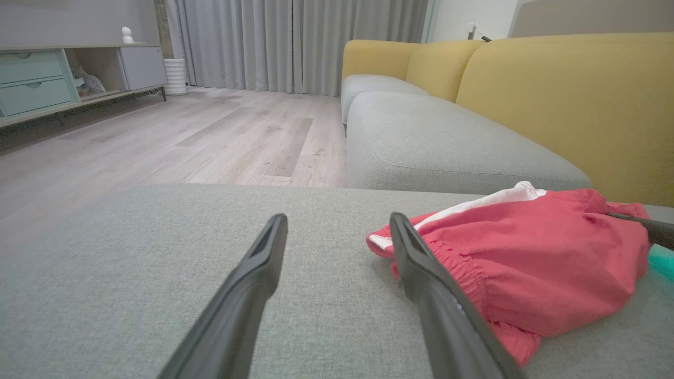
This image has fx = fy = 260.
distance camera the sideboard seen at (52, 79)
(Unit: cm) about 138.0 cm
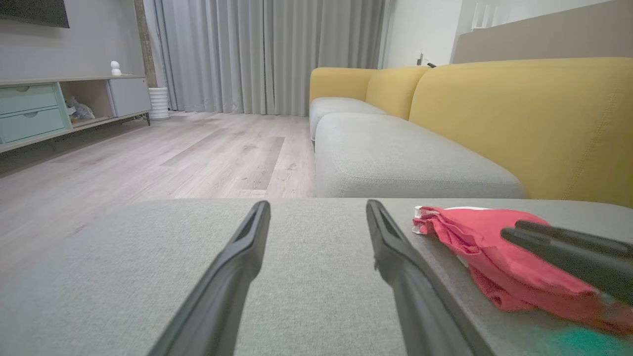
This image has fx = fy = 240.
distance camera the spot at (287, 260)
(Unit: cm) about 26.5 cm
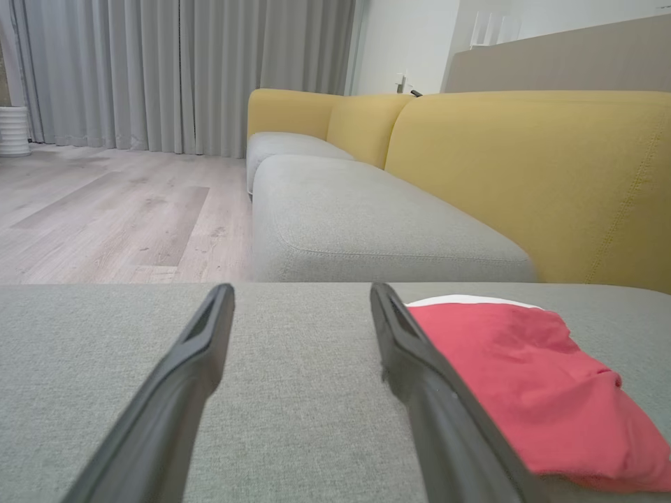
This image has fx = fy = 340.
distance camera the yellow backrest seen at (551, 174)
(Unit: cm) about 78.5 cm
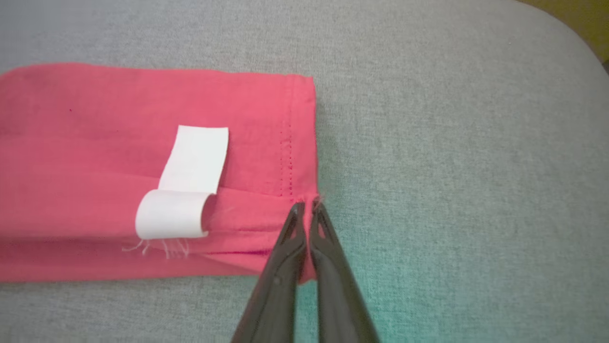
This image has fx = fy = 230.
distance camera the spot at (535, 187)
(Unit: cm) about 14.8 cm
